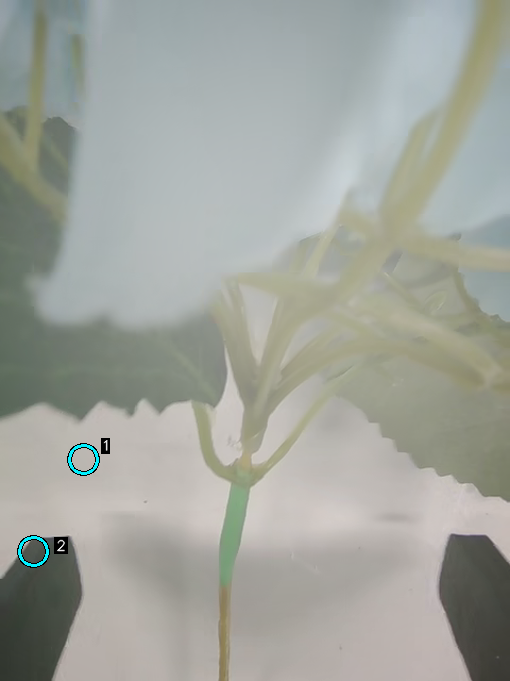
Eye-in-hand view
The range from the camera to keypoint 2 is 8.8 cm.
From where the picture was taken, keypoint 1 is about 11.8 cm away.
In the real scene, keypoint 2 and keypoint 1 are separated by 3.2 cm, point to point.
